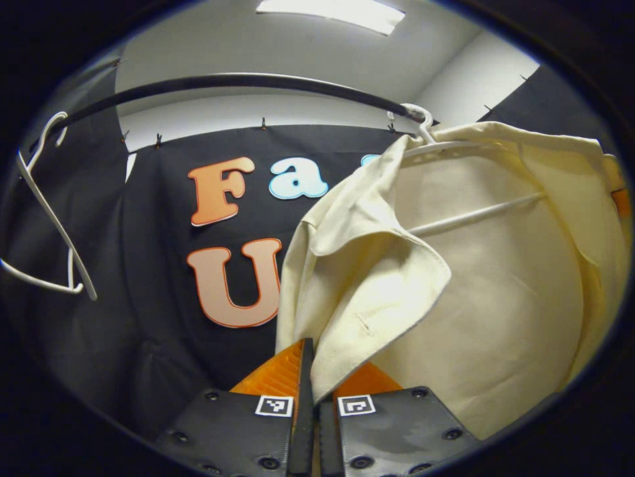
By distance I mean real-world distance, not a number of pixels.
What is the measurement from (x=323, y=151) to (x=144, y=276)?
0.947 m

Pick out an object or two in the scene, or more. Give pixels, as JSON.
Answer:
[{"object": "ceiling light panel", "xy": [331, 13]}]

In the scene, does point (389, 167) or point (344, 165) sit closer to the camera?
point (389, 167)

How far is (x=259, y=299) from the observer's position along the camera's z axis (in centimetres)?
61.2

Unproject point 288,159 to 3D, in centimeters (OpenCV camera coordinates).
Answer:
(-12.4, -37.9, 83.8)

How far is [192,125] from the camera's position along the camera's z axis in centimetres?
115.0

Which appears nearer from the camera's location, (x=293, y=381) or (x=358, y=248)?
(x=293, y=381)

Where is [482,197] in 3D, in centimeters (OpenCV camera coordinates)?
(15.3, -4.3, 14.9)

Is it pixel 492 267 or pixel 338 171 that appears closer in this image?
pixel 492 267

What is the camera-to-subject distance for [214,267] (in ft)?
2.033

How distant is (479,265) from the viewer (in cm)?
13.8

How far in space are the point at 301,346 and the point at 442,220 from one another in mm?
159

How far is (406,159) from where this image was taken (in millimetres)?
187

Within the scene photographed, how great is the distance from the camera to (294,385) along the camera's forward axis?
0.078m

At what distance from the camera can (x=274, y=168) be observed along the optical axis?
808mm

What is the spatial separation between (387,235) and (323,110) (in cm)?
208.1

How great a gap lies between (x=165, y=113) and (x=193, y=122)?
40.6 cm

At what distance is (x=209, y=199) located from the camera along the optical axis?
69.6 centimetres
